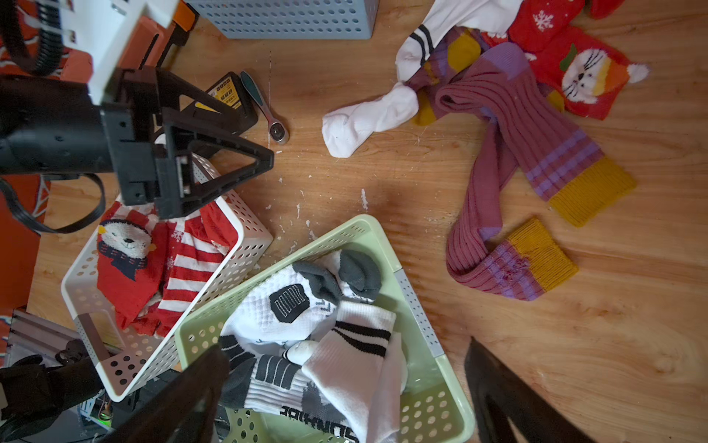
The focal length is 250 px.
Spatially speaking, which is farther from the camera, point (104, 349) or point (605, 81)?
point (104, 349)

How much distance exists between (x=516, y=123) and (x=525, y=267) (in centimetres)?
14.8

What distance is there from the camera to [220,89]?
1.347 feet

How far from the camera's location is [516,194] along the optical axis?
29.7 cm

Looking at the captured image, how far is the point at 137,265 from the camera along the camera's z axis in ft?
1.072

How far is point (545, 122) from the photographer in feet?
0.900

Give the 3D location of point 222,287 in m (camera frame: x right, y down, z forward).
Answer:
(-0.174, 0.094, 0.350)

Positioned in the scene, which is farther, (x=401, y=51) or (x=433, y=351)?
(x=401, y=51)

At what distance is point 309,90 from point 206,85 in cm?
21.2

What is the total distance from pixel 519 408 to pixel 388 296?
0.259m

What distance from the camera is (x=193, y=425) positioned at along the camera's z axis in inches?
3.13

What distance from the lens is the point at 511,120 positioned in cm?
27.1

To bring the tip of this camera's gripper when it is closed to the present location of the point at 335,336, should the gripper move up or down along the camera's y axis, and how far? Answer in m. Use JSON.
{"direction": "down", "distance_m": 0.078}

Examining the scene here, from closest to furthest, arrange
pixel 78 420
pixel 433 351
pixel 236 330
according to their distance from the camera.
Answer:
pixel 433 351, pixel 236 330, pixel 78 420

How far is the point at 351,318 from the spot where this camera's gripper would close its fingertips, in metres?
0.225

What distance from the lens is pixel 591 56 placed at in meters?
0.282

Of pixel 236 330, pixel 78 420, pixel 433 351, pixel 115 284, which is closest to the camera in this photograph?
pixel 433 351

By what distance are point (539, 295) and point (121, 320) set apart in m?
0.567

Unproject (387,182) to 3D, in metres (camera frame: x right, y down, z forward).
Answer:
(0.057, -0.043, 0.343)

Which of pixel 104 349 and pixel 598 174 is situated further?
pixel 104 349

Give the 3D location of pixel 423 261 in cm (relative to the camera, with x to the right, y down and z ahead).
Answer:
(9.9, 5.5, 31.9)

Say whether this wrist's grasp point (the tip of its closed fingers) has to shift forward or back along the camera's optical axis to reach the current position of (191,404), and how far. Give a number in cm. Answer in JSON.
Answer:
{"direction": "back", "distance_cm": 2.0}

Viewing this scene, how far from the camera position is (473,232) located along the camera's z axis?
0.276m

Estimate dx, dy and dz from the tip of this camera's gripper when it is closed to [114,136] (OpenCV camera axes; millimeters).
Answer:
(-138, -95, 52)

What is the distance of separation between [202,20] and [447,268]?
596 millimetres

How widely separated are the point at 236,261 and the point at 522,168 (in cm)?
36.9

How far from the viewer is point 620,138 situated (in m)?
0.275
